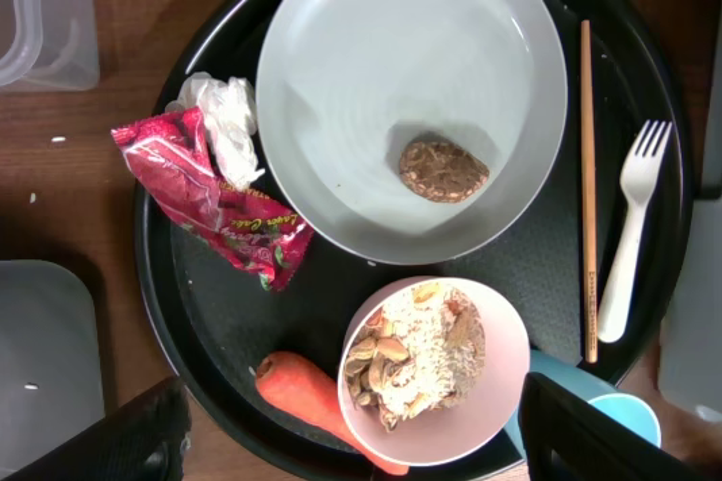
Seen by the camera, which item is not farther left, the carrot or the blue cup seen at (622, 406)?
the blue cup
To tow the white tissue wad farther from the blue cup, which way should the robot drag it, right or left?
left
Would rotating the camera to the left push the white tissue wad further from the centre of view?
no
